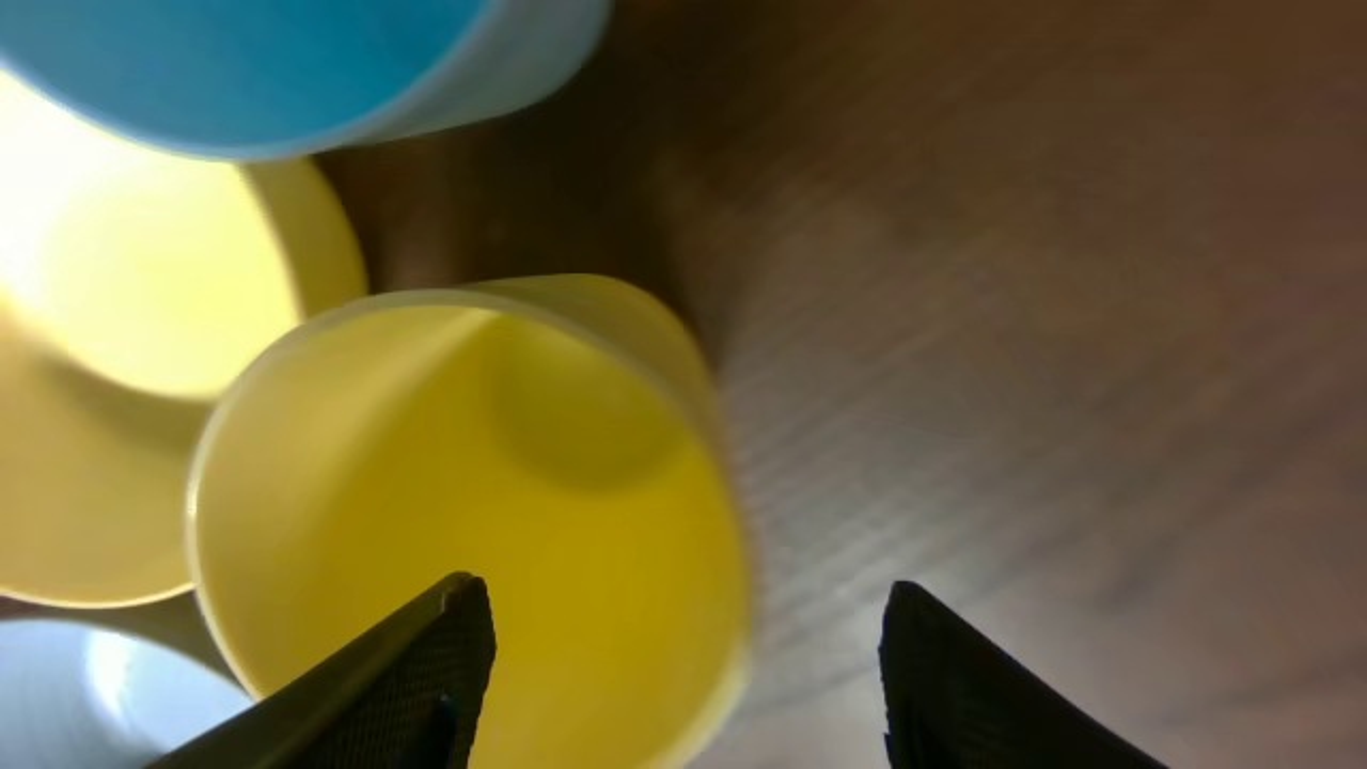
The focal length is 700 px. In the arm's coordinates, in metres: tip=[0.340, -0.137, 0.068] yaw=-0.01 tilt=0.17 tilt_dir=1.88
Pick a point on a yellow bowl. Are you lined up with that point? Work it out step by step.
Yellow bowl: pixel (466, 430)
Going straight down, the gripper lands at: (696, 441)
Error right in the picture ≈ -0.053 m
Error up in the picture ≈ 0.005 m
Picture right, in the arm's axes = (cos(yaw), sin(yaw)) = (cos(-0.01), sin(-0.01)) = (1.000, -0.010)
Picture up, in the arm's axes = (-sin(yaw), cos(yaw)) = (0.010, 1.000)
Move = error right × picture right + error up × picture up = -0.053 × (1.000, -0.010) + 0.005 × (0.010, 1.000) = (-0.053, 0.006) m
Goal = tip + move = (0.340, -0.137) + (-0.053, 0.006) = (0.287, -0.131) m
Length of the move = √((-0.053)² + 0.006²) = 0.053 m
Lined up (within 0.02 m)? 0.053 ≥ 0.02, so no
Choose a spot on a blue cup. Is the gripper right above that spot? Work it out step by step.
Blue cup: pixel (221, 77)
Going straight down, the gripper lands at: (696, 441)
Error right in the picture ≈ -0.065 m
Error up in the picture ≈ 0.073 m
Picture right, in the arm's axes = (cos(yaw), sin(yaw)) = (cos(-0.01), sin(-0.01)) = (1.000, -0.010)
Picture up, in the arm's axes = (-sin(yaw), cos(yaw)) = (0.010, 1.000)
Move = error right × picture right + error up × picture up = -0.065 × (1.000, -0.010) + 0.073 × (0.010, 1.000) = (-0.064, 0.074) m
Goal = tip + move = (0.340, -0.137) + (-0.064, 0.074) = (0.276, -0.063) m
Length of the move = √((-0.064)² + 0.074²) = 0.098 m
Lined up (within 0.02 m)? 0.098 ≥ 0.02, so no
